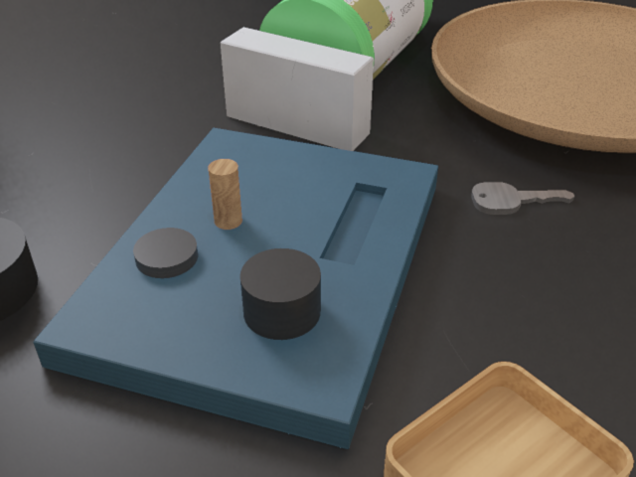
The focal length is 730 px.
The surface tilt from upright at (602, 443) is 0 degrees.
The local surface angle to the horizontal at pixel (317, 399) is 0 degrees.
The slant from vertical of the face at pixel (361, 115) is 0 degrees.
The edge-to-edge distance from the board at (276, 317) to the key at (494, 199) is 0.02 meters.
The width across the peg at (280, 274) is 0.03 meters.
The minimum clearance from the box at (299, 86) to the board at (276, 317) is 0.02 meters.
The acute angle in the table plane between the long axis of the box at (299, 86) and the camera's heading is 61 degrees.
